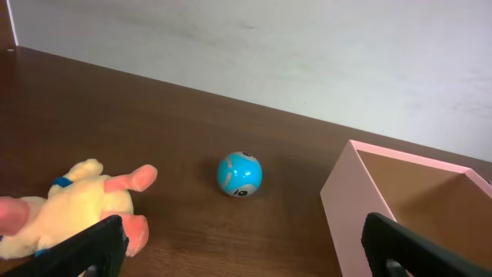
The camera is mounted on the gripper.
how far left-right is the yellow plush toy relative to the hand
left: 154 mm
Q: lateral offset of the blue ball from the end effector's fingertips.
left: 9 mm
